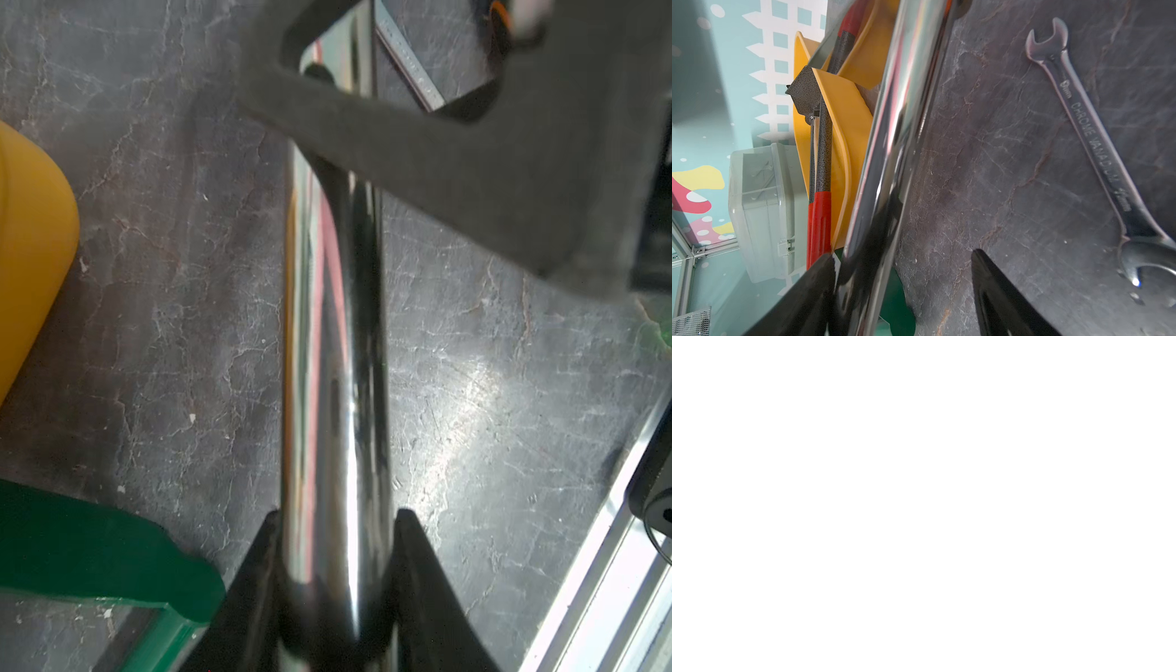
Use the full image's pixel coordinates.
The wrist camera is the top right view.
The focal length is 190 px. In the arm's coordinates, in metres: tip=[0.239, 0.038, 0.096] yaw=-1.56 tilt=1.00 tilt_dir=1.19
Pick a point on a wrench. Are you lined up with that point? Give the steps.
Wrench: at (1096, 133)
Going straight down, the gripper lands at: (1001, 219)
Gap right in the picture: about 0.046 m
Gap up in the picture: about 0.061 m
Picture right, in the arm's axes = (cos(yaw), sin(yaw)) = (cos(-1.56), sin(-1.56)) = (0.011, -1.000)
Picture up, in the arm's axes = (-sin(yaw), cos(yaw)) = (1.000, 0.011)
Move = gap right * picture right + gap up * picture up = 0.046 * (0.011, -1.000) + 0.061 * (1.000, 0.011) = (0.062, -0.045) m
Goal = tip + move = (0.239, 0.038) + (0.062, -0.045) = (0.301, -0.007) m
Length of the move = sqrt(0.062^2 + (-0.045)^2) = 0.077 m
Lined up (within 0.02 m)? 0.077 >= 0.02, so no
